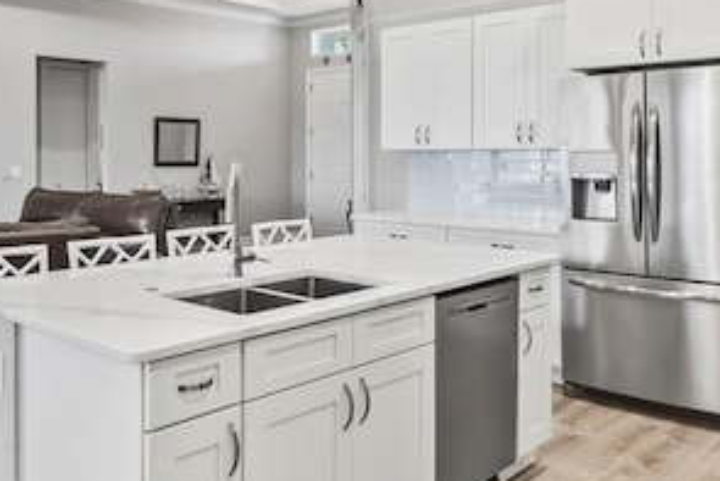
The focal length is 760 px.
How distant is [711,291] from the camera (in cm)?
397

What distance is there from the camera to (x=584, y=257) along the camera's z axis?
4.33m

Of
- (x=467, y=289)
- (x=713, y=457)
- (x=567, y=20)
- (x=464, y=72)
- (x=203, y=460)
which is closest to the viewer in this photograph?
(x=203, y=460)

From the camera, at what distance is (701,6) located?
390 cm

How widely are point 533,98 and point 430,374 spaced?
2.71 m

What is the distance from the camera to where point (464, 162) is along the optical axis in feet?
18.5

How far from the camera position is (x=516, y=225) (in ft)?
15.7

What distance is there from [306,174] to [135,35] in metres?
3.12

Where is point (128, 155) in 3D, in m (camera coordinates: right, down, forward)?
(-2.70, -1.00, 8.55)

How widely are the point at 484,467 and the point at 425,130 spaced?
9.33 ft

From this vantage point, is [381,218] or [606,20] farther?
[381,218]

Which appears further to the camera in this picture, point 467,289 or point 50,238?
point 50,238

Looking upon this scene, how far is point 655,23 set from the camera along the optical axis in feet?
13.2

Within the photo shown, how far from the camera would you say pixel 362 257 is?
3319mm

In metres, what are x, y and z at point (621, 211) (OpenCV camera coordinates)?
(1.32, -0.17, 4.16)

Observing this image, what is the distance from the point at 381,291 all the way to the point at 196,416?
82 centimetres

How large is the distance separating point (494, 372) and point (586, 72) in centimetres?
212

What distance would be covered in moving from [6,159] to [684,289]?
20.5 feet

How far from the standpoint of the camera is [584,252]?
4321 mm

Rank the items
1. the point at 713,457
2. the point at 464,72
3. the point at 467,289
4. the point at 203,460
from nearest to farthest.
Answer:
the point at 203,460 → the point at 467,289 → the point at 713,457 → the point at 464,72

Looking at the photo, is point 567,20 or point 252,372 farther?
point 567,20

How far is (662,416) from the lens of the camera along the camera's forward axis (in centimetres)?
422

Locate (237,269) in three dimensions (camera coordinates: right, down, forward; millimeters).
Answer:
(-450, 102, 2761)
